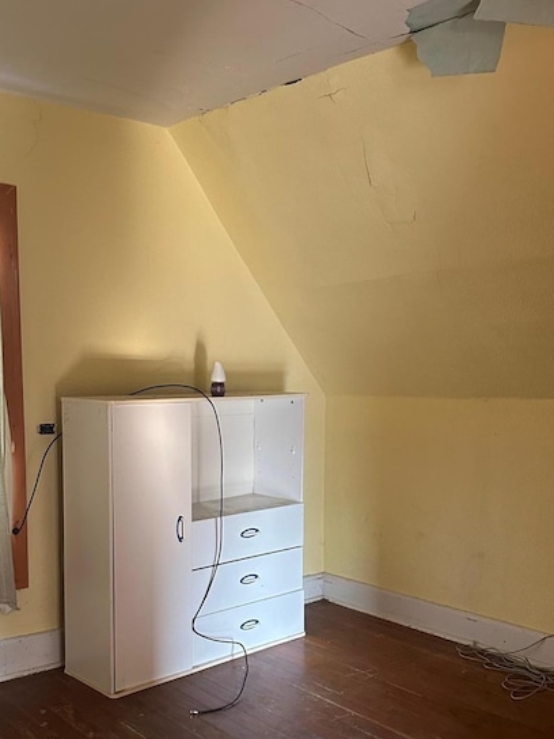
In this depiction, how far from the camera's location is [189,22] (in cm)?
249

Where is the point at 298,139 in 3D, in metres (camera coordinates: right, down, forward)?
(0.08, -0.92, 3.20)

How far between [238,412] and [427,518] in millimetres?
1113

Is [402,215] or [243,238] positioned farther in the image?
[243,238]

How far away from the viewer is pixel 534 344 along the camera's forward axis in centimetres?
322

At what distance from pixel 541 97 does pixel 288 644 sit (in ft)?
8.38

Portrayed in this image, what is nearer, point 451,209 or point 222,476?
point 451,209

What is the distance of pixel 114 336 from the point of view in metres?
3.49

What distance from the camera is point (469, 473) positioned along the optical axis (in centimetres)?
372

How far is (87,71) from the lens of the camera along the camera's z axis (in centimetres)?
293

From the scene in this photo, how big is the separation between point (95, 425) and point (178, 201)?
127 centimetres

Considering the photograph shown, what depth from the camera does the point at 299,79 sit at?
117 inches

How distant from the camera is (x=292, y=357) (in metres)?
4.27

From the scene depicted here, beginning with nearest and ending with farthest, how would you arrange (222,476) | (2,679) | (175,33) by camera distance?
(175,33) < (2,679) < (222,476)

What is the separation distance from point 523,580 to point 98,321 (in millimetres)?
2282

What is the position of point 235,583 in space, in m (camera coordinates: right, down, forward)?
(-0.19, 0.98, 3.40)

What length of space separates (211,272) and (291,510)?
1.25m

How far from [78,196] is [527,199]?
6.04 ft

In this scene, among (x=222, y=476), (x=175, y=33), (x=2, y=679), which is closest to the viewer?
(x=175, y=33)

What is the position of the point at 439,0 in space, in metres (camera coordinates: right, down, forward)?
(0.46, -1.05, 2.34)

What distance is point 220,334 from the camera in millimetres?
3924

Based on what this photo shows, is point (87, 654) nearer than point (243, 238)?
Yes

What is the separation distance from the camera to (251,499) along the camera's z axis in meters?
3.84
